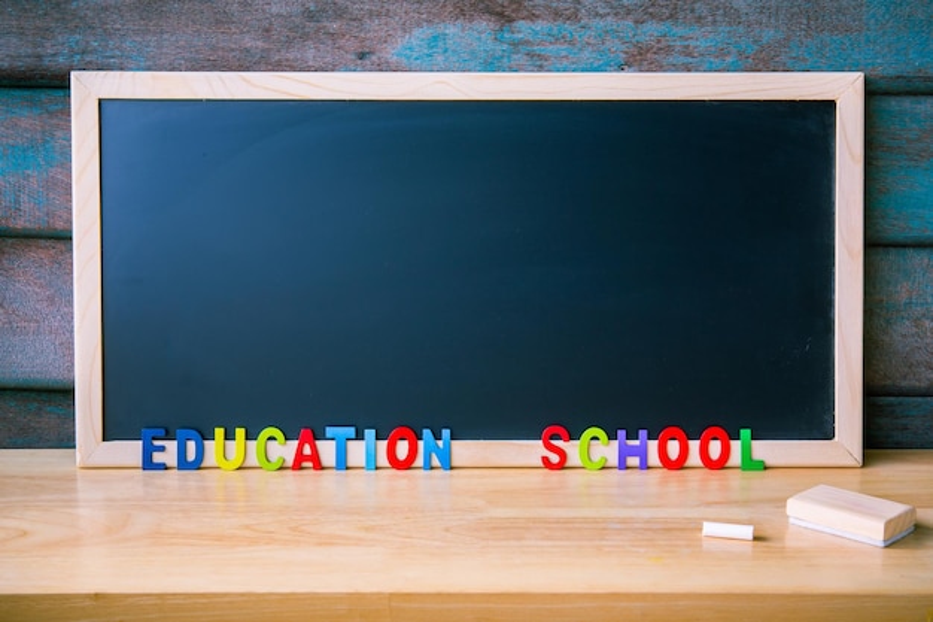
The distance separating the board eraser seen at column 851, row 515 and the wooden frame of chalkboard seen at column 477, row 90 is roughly 0.389 meters.
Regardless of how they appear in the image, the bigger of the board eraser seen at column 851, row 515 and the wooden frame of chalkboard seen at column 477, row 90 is the wooden frame of chalkboard.
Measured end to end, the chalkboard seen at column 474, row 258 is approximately 0.568 meters.
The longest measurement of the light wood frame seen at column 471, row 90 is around 0.569 meters.
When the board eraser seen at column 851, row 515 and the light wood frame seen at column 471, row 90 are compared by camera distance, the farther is the light wood frame.
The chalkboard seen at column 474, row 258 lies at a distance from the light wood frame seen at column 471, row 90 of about 0.123 meters.
